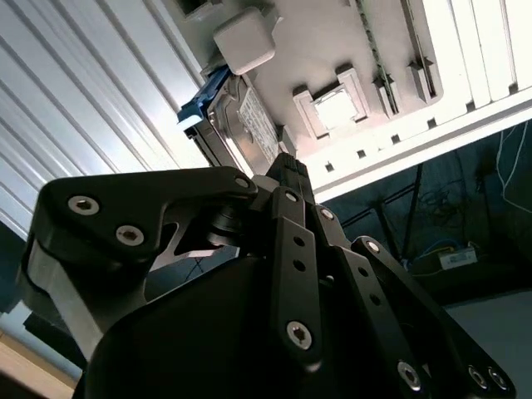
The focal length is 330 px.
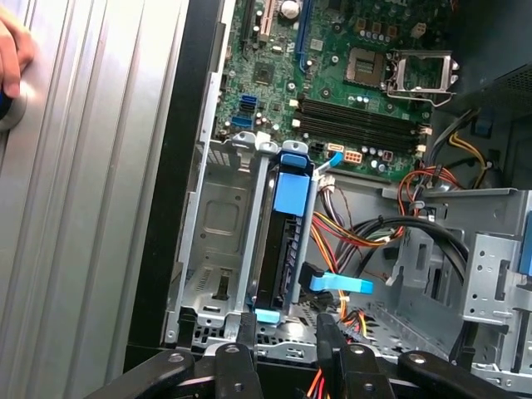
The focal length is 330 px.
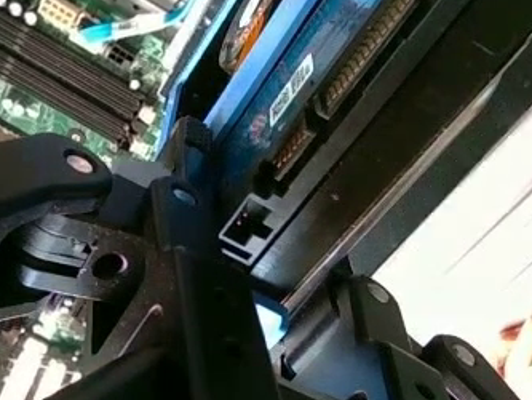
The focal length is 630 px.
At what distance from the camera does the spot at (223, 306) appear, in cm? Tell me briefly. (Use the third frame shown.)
Approximately 8.8 cm.
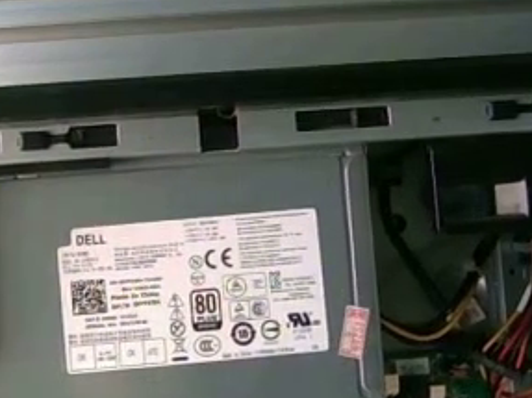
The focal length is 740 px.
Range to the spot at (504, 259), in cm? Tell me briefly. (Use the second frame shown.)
22.6 cm or so.
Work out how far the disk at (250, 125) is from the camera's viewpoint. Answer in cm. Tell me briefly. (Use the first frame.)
About 26.4 cm from the camera.
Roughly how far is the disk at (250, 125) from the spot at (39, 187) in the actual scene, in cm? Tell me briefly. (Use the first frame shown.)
approx 34.1 cm
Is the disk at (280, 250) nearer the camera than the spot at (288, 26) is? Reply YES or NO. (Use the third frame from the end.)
YES
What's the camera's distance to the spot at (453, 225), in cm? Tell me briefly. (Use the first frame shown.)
Around 143.3 cm.
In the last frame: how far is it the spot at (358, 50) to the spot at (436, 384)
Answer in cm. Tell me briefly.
Roughly 17.2 cm in a straight line.
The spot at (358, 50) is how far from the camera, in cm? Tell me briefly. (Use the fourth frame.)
Around 38.9 cm.
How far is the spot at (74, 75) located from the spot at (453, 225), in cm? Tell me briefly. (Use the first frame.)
Roughly 151.8 cm.
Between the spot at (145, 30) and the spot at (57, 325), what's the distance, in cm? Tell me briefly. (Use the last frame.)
About 20.8 cm apart.
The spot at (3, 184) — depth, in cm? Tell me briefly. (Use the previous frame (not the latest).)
Somewhere near 9.1 cm.
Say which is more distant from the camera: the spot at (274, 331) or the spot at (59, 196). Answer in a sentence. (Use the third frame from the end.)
The spot at (59, 196) is further.
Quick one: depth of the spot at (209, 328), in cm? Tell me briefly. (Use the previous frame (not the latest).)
8.2 cm from the camera.
